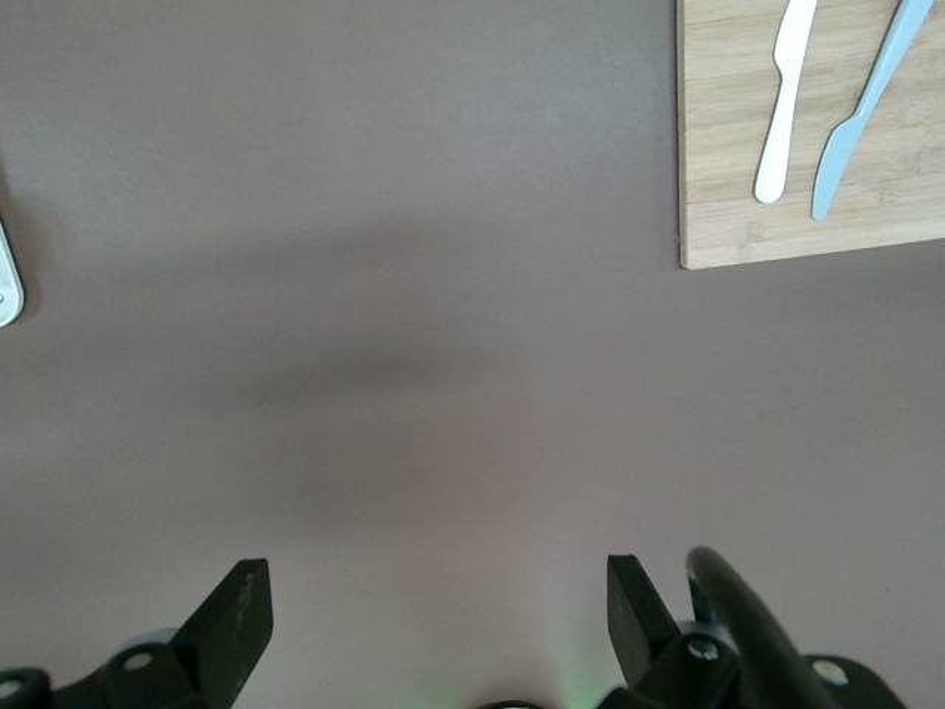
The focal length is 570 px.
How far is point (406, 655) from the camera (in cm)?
62.3
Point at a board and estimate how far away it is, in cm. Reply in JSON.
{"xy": [891, 195], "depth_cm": 46.9}
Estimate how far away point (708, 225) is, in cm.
47.1
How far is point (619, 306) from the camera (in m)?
0.51
